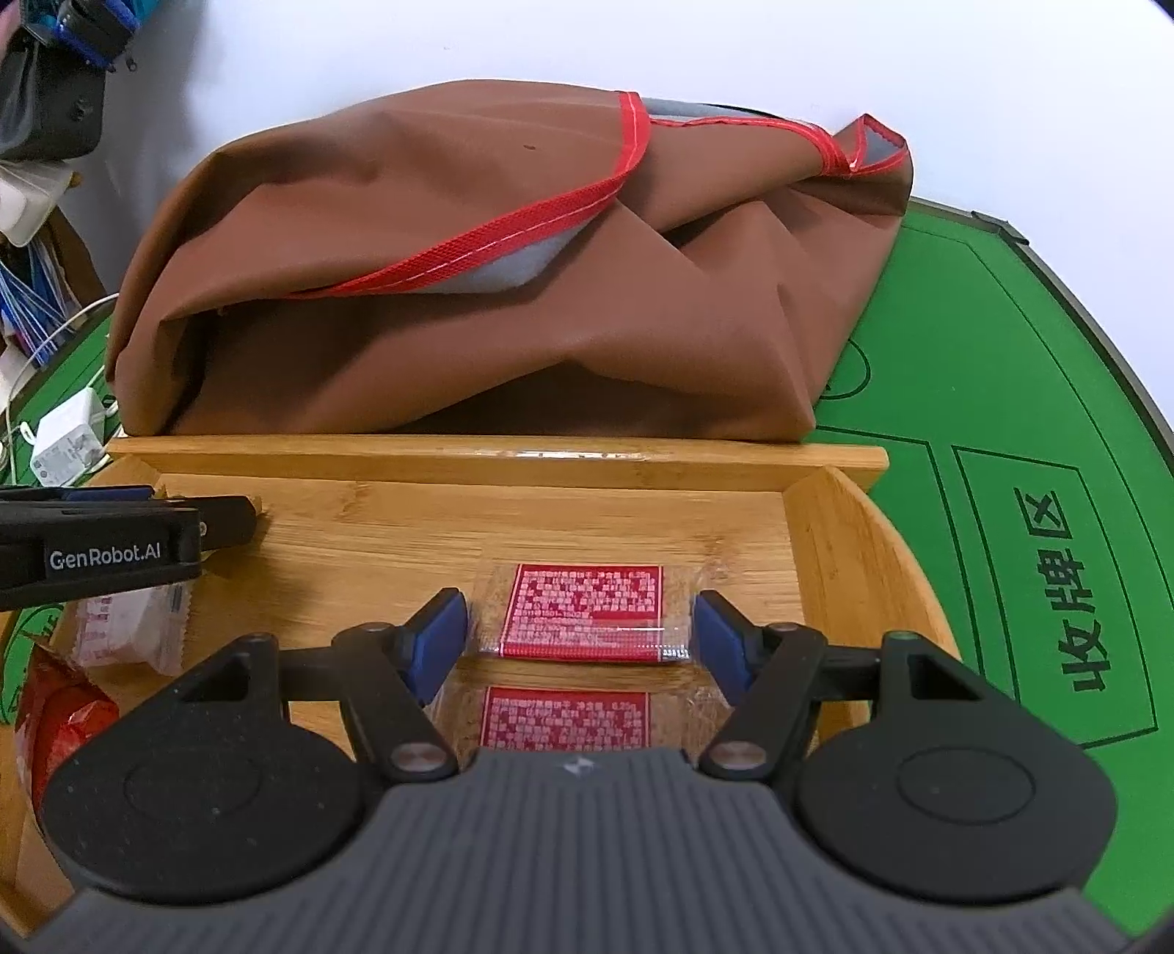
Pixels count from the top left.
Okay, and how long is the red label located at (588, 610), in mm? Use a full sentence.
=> At full length, the red label located at (588, 610) measures close to 47 mm.
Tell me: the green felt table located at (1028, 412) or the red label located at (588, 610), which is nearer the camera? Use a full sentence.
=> Checking the green felt table located at (1028, 412) against the red label located at (588, 610), the one with less depth is the red label.
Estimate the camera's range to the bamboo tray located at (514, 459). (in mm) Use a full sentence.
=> The bamboo tray located at (514, 459) lies at roughly 197 mm from the camera.
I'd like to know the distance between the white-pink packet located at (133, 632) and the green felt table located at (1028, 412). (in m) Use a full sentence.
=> distance from the white-pink packet located at (133, 632) to the green felt table located at (1028, 412) is roughly 0.453 m
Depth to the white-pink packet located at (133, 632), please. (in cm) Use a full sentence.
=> The white-pink packet located at (133, 632) lies at roughly 14.5 cm from the camera.
